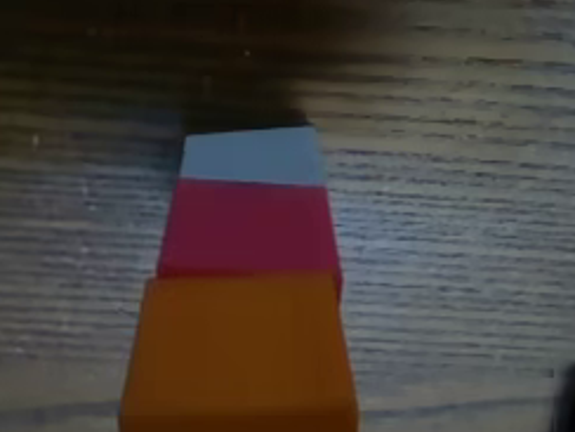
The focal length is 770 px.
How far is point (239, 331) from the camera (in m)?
0.091
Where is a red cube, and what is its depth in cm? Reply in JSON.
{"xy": [250, 230], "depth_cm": 11.4}
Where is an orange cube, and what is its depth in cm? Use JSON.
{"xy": [234, 421], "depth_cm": 8.0}
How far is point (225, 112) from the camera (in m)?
0.152
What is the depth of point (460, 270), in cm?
16.4
